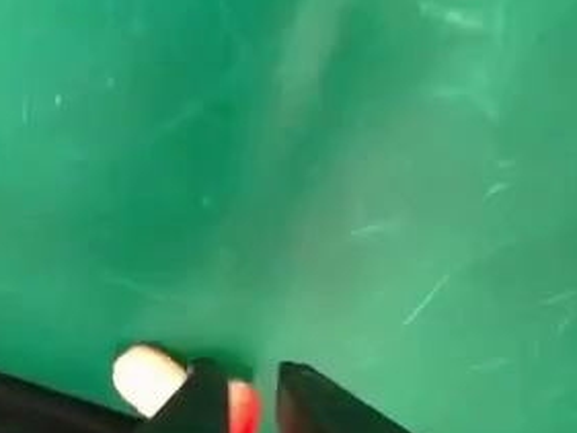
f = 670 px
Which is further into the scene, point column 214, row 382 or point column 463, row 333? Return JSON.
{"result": "point column 463, row 333"}
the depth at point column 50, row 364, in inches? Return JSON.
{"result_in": 6.5}
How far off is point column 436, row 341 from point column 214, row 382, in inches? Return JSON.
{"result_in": 3.0}
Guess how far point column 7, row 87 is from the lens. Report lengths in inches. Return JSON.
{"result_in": 4.6}
